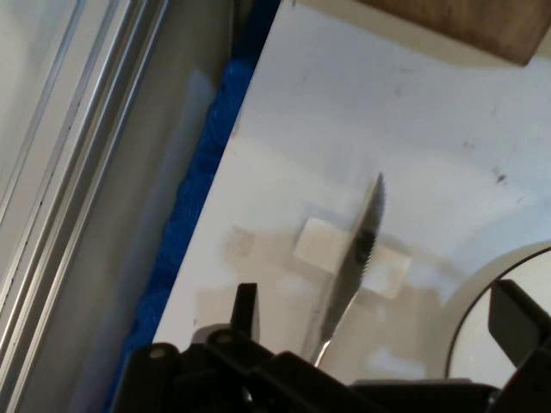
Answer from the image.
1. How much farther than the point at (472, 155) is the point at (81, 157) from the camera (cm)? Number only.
9.5
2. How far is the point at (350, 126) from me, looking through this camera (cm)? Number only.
36.8
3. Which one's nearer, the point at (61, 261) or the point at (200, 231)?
point at (200, 231)
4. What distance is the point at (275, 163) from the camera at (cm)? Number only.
38.1
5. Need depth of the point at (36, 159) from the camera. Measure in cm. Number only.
43.8
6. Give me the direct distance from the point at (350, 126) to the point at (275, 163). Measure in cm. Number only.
6.0
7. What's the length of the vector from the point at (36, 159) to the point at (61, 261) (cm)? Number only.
9.0
